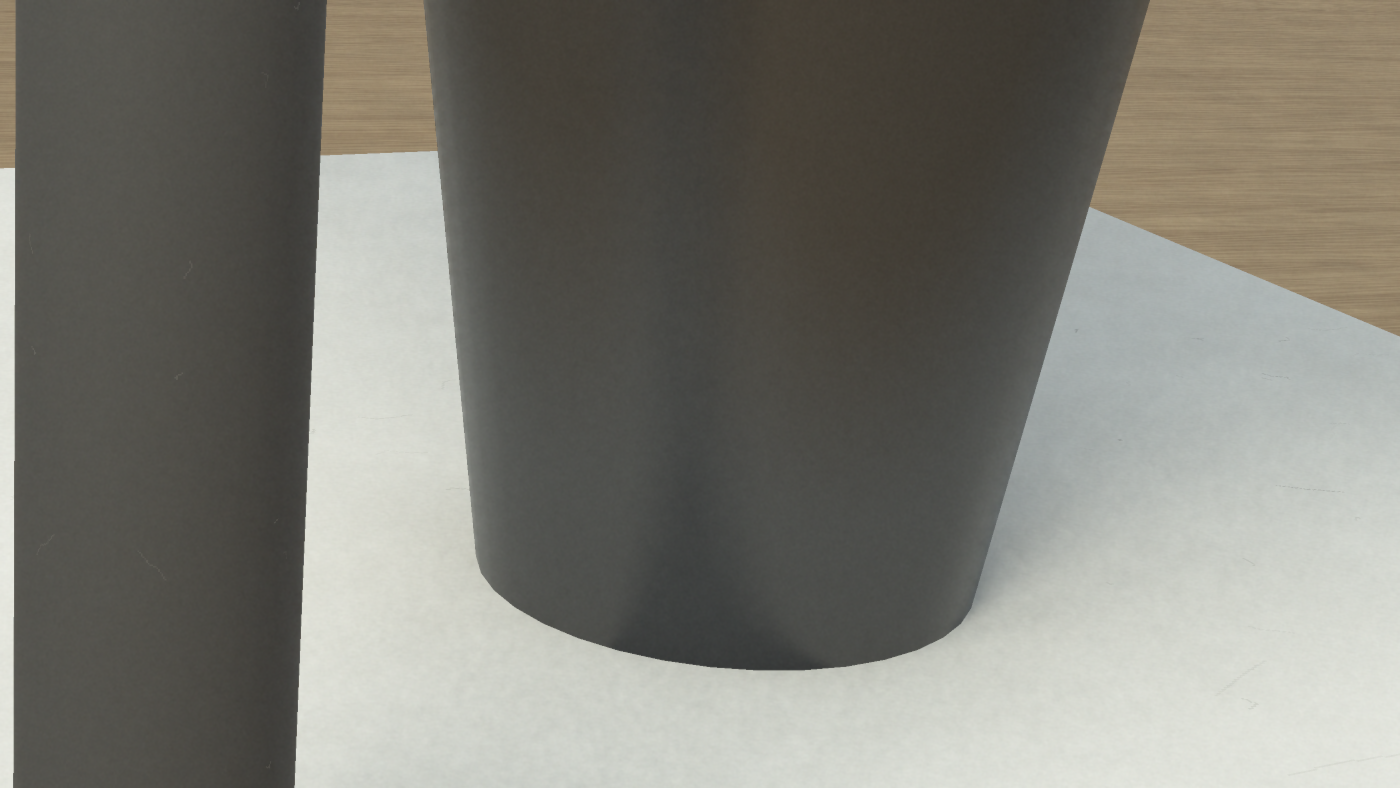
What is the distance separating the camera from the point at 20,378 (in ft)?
0.54

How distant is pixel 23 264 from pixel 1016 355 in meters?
0.13

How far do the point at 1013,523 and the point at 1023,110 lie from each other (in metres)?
0.08

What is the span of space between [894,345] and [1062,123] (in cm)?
2.7

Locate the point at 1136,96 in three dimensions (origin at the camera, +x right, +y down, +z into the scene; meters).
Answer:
(0.353, -0.241, 2.096)

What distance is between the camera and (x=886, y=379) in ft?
0.83

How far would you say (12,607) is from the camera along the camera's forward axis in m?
0.27

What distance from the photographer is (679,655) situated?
26.6 cm

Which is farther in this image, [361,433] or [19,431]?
[361,433]

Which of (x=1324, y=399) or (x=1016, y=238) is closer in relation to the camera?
(x=1016, y=238)

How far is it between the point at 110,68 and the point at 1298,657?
0.17 m

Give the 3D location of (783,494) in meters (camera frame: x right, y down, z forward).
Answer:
(0.008, 0.010, 0.257)

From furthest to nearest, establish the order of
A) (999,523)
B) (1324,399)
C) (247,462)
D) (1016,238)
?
(1324,399) > (999,523) > (1016,238) > (247,462)

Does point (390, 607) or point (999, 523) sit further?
point (999, 523)

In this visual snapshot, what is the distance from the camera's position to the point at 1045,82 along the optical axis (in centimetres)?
24.7

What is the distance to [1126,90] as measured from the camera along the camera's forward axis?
211.7cm

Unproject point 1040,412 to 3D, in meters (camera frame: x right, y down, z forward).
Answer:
(0.047, 0.003, 0.355)

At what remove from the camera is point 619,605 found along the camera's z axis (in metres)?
0.27

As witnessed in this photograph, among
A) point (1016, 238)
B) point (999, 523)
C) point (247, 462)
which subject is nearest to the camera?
point (247, 462)

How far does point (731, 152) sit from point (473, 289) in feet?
0.12

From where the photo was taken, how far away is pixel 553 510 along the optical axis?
265 mm

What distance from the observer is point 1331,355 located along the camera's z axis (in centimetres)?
39.4

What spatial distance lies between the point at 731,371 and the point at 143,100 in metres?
0.10
